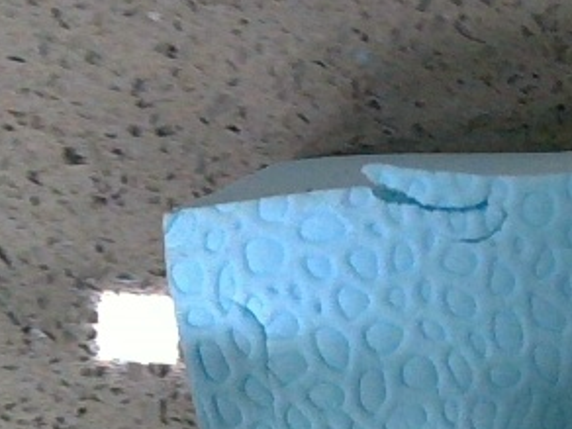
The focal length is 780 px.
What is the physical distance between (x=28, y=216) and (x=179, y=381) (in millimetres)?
37

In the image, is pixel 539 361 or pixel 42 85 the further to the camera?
pixel 42 85

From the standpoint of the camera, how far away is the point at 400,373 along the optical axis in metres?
0.07

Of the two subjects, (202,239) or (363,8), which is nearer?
(202,239)

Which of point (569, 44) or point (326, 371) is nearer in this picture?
point (326, 371)

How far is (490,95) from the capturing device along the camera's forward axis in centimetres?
12.1

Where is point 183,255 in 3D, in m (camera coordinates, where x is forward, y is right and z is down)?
(0.072, -0.009, 0.004)

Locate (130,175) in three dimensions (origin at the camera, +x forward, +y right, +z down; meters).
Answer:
(0.132, -0.025, -0.006)

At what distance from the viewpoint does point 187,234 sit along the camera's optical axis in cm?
7.2

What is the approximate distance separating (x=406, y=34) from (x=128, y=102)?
0.05 metres

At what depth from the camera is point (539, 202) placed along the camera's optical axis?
65mm

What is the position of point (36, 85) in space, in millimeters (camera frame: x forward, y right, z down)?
(133, -40, -21)

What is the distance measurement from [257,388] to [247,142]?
6.3cm

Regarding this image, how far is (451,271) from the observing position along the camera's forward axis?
0.220ft

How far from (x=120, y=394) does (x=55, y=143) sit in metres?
0.04

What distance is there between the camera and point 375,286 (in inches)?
2.70

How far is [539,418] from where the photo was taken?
0.07 m

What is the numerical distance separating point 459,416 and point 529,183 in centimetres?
2.2

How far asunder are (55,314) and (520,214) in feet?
0.31

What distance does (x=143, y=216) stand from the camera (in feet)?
0.44

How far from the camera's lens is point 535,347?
0.07 metres
